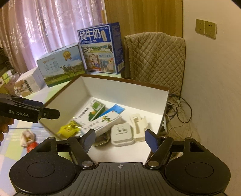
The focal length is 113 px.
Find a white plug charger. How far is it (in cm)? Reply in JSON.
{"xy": [122, 134], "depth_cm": 30.4}
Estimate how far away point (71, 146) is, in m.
0.077
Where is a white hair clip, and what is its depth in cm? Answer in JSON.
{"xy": [139, 126], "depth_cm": 31.3}
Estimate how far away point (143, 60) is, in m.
0.649
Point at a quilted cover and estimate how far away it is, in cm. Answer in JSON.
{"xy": [156, 60], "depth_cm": 65.8}
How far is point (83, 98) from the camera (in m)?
0.476
